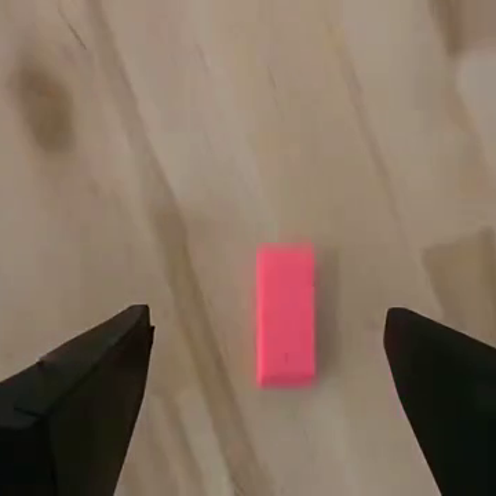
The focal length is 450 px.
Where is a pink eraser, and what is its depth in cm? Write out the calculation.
Position in the image: (285, 316)
Edge pixels: (287, 243), (287, 387)
Size in pixels = 387 - 243 = 144 px
True size: about 5.3 cm
Distance = focal length * true size / size in pixels = 450 * 5.3 / 144 = 16.6 cm
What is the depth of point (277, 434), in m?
0.168
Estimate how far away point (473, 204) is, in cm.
18.7
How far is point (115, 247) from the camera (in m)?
0.168
